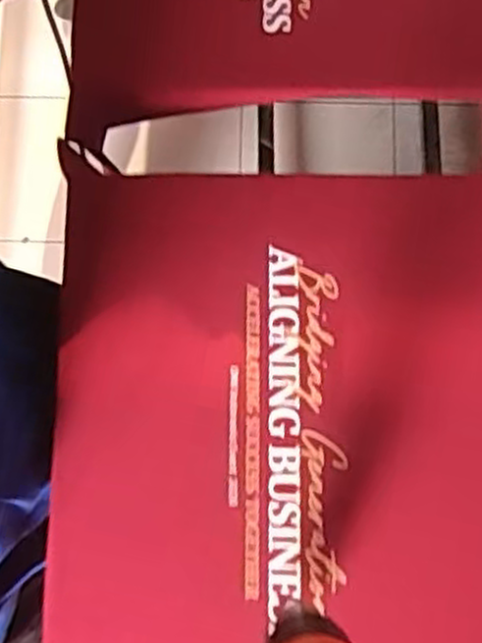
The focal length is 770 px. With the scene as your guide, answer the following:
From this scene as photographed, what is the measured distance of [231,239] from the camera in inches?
23.64

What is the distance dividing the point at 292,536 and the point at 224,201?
0.258m

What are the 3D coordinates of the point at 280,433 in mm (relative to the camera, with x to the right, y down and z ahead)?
(28, 82, 571)

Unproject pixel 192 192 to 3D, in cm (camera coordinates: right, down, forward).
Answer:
(-3.9, -10.2, 60.7)

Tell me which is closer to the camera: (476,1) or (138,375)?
(138,375)

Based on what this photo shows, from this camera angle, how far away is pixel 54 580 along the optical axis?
1.853ft

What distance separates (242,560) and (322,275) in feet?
0.720

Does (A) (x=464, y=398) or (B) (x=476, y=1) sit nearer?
(A) (x=464, y=398)

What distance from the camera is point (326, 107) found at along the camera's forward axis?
1.663 meters

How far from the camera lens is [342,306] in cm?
59.1

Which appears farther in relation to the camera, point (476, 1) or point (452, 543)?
point (476, 1)

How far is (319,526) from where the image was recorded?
1.836ft

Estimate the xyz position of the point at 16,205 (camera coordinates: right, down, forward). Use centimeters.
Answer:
(-50.9, -26.2, 171.0)

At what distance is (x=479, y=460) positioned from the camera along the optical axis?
1.851 feet

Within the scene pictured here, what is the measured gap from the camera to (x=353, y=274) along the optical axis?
1.955 feet

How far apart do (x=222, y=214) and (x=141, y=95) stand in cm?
12.4

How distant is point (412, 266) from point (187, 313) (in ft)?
0.577

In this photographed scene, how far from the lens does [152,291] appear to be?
0.591 meters

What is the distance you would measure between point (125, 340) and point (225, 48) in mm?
253

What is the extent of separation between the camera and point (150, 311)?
58.7 cm

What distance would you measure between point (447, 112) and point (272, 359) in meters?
1.182
